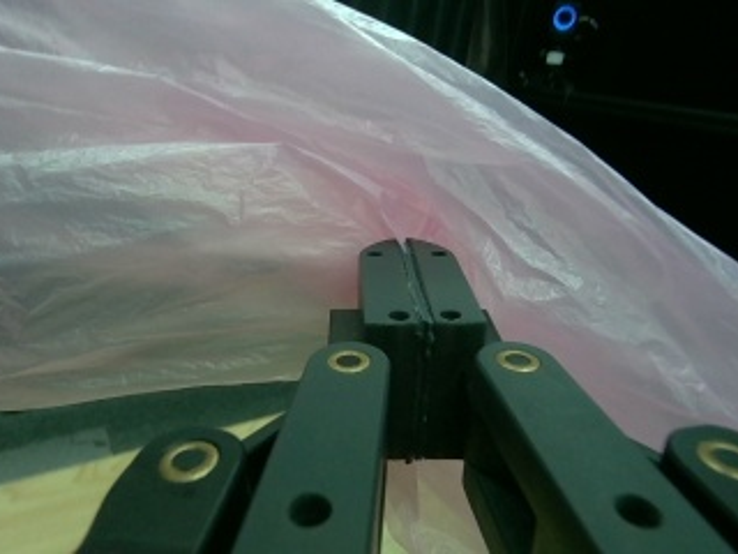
In this image, the depth of the spot at pixel (621,455) is roughly 5.7 cm.
The spot at pixel (432,393) sits 8.6 cm from the camera.
The distance from the camera to the spot at pixel (379,328) is 8.3 cm.
In this image, the depth of the spot at pixel (676,128) is roughly 106.3 cm.
